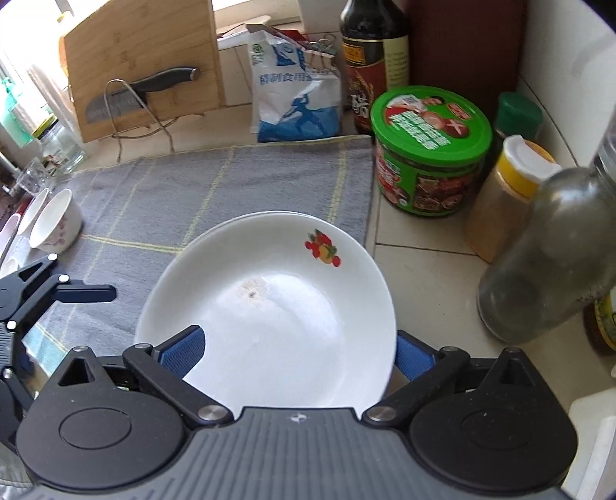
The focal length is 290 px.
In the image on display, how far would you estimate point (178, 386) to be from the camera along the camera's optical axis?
2.56 inches

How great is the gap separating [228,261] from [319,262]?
6.0 cm

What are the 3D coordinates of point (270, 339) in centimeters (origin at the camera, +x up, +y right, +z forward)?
(-4.4, -1.7, 16.5)

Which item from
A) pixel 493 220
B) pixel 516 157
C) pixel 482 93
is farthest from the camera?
pixel 482 93

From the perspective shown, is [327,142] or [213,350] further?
[327,142]

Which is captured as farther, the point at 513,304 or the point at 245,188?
the point at 245,188

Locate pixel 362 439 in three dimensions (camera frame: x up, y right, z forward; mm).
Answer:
(-35, 13, 48)

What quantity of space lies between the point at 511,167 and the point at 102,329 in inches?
15.22

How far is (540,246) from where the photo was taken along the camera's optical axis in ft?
0.353

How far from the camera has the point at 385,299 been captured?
0.440ft

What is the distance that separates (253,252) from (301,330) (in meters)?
0.058

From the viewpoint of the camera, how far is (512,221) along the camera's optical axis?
0.158 m

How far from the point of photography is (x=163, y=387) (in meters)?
0.063

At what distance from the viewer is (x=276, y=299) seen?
17.2 cm

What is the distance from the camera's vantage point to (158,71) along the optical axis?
0.297 meters

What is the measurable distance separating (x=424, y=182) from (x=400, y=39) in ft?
0.456

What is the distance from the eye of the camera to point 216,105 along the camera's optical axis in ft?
1.048

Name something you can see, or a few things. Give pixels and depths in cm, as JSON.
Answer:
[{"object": "top plate", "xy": [270, 308], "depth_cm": 17.2}, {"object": "knife", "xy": [163, 80], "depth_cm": 28.9}]
